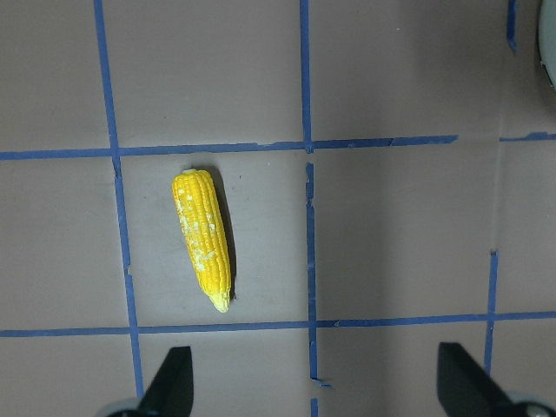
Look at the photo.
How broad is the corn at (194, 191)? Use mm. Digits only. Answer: 46
